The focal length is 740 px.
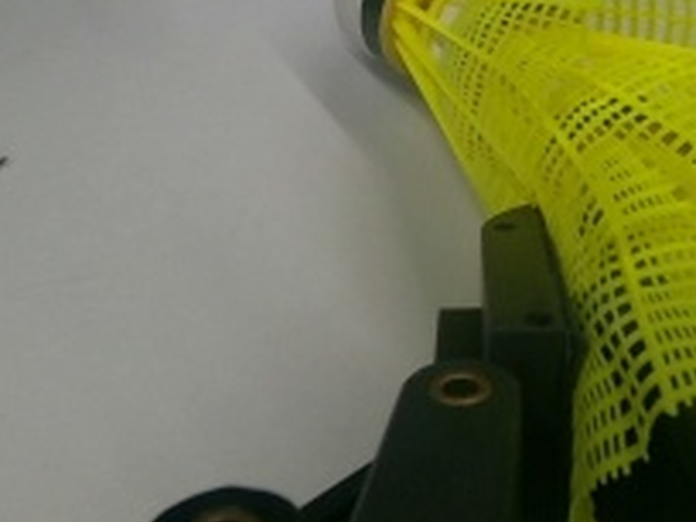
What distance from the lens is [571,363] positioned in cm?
7.3

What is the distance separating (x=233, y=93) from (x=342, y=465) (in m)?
0.083

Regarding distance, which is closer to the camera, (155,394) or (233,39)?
(155,394)

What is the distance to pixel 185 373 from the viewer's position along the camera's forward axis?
4.95 inches

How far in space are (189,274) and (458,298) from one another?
4.7 centimetres

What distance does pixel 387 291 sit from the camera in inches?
5.18

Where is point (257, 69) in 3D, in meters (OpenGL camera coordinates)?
(-0.019, 0.041, -0.164)

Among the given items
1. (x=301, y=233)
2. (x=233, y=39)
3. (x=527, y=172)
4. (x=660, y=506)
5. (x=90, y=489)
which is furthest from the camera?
(x=233, y=39)

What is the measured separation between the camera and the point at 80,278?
137 mm

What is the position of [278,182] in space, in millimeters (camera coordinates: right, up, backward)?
(-13, 15, -146)

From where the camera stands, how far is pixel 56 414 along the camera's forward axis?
0.123 m

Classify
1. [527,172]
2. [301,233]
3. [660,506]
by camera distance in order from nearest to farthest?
[660,506]
[527,172]
[301,233]

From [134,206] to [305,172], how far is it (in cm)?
3.1

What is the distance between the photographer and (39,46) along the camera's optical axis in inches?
6.67

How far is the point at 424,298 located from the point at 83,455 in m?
0.057

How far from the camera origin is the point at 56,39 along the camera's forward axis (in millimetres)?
171

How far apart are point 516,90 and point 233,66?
85mm

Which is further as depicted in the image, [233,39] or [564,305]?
[233,39]

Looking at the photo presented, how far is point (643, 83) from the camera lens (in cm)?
8.8

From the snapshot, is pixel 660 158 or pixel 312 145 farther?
pixel 312 145

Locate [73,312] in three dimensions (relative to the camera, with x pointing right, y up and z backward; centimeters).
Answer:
(-4.4, -0.8, -13.3)

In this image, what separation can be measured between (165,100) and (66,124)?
19mm

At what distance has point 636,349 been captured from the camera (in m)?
0.070
